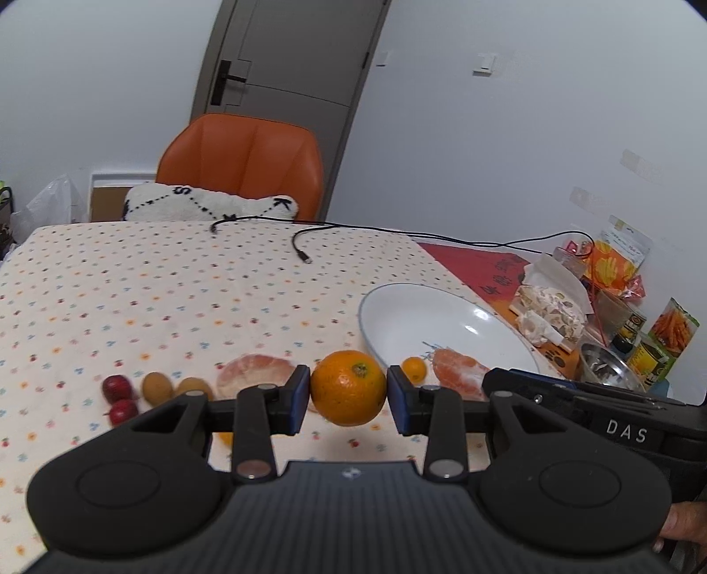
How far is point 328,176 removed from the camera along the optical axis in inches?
70.78

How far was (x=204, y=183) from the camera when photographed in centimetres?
81.6

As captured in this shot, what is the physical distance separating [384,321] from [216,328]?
16.7 cm

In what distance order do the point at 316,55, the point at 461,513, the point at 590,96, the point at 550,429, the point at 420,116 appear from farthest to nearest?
the point at 316,55
the point at 420,116
the point at 590,96
the point at 550,429
the point at 461,513

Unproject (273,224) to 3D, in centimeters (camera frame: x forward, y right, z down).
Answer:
(54.3, -13.4, -12.0)

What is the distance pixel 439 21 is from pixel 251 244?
139.9 centimetres

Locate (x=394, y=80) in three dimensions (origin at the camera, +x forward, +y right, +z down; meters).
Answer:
(1.351, 0.206, -1.048)

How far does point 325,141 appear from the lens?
65.71 inches

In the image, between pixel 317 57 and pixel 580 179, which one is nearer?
pixel 580 179

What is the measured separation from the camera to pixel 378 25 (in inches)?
53.59

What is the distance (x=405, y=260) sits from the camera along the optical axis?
1.856 feet

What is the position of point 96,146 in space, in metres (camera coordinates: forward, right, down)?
(1.081, -1.205, -0.703)

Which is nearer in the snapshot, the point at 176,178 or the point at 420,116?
the point at 176,178

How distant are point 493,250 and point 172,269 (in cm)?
90.5

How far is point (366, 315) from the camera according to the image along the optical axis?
1.028 ft

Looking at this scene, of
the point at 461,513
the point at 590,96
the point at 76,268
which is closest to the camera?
the point at 461,513

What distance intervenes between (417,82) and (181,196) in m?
1.12

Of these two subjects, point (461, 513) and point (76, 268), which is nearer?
point (461, 513)

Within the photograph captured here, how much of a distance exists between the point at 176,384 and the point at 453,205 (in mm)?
1124

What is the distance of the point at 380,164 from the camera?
1.48m

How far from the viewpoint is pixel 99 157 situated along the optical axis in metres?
1.12

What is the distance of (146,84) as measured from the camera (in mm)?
1057

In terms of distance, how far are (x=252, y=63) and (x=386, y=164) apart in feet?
2.74
